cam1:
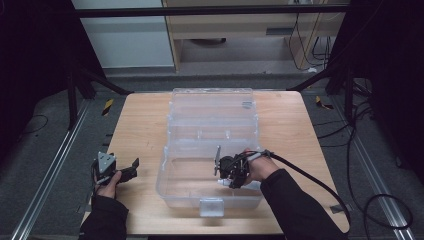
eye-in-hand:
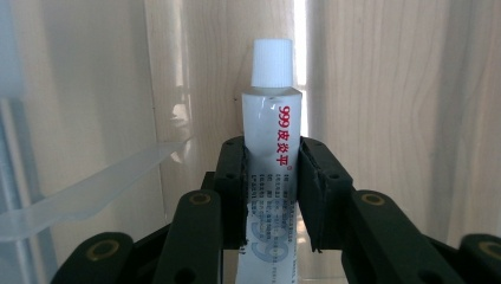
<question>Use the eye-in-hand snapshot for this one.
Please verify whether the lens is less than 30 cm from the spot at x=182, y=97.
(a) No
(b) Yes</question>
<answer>b</answer>
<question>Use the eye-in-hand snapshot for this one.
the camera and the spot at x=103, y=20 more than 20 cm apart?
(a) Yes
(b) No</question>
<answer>b</answer>
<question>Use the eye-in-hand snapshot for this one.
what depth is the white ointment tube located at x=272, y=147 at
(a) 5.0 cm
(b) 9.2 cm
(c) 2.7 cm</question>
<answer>b</answer>
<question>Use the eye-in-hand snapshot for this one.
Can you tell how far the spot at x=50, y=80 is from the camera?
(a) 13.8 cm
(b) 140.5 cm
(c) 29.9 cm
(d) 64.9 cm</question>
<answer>a</answer>
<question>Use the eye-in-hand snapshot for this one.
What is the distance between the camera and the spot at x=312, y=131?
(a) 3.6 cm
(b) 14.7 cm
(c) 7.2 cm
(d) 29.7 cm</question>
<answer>b</answer>
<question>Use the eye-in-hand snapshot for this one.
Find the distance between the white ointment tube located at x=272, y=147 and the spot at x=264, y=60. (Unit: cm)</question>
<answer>3.0 cm</answer>
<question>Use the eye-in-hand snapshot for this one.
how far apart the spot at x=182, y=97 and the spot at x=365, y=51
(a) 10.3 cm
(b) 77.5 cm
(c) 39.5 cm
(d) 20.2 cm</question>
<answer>a</answer>
